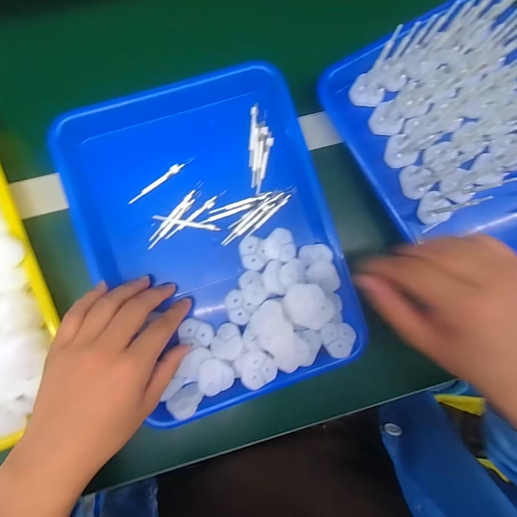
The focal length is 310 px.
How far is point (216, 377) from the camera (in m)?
0.315
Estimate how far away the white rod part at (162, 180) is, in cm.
33.5
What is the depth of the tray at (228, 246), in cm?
33.0
